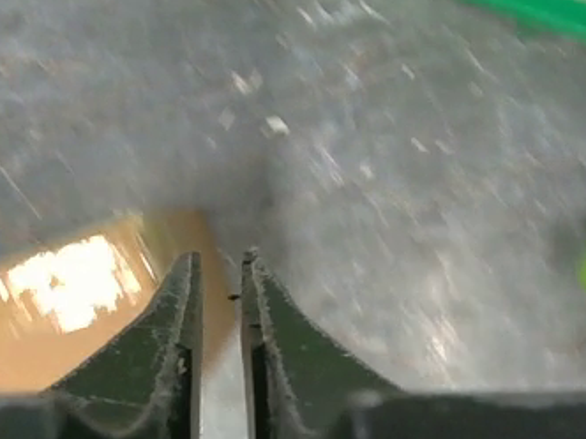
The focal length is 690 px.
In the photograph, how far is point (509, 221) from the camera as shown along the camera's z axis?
31.4cm

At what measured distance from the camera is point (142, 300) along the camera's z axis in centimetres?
21.9

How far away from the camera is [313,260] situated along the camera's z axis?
320mm

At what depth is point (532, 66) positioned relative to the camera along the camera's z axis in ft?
1.01

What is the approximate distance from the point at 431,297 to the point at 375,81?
0.10m

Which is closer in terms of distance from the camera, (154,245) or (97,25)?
(154,245)

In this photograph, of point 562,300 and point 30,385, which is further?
point 562,300

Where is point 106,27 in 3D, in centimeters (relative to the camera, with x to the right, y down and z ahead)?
(-8.8, -9.1, 31.6)

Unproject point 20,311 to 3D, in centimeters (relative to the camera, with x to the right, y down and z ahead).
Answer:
(-9.0, 3.0, 22.1)

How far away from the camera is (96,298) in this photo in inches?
8.65

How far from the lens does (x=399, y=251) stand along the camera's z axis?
318 millimetres

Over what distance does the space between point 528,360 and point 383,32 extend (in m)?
0.16

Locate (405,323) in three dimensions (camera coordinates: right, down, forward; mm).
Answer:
(50, 47, 320)

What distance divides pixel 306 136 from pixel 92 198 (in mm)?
105

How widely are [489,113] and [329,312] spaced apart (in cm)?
11.4

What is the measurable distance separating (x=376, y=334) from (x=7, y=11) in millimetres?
232

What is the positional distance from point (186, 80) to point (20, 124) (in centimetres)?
8.4

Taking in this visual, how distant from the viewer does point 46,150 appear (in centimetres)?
32.2

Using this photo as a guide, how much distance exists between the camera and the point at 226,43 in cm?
31.5

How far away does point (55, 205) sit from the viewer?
12.74 inches

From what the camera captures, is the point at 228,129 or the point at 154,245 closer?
the point at 154,245
